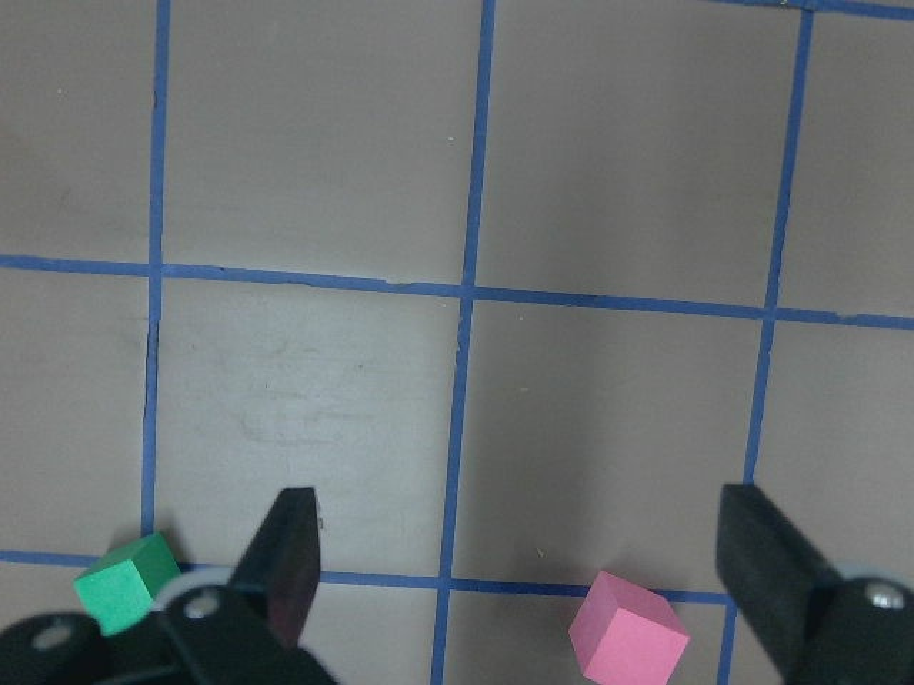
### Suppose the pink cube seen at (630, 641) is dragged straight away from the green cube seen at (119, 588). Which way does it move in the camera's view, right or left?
right

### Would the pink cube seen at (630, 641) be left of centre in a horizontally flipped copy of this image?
yes

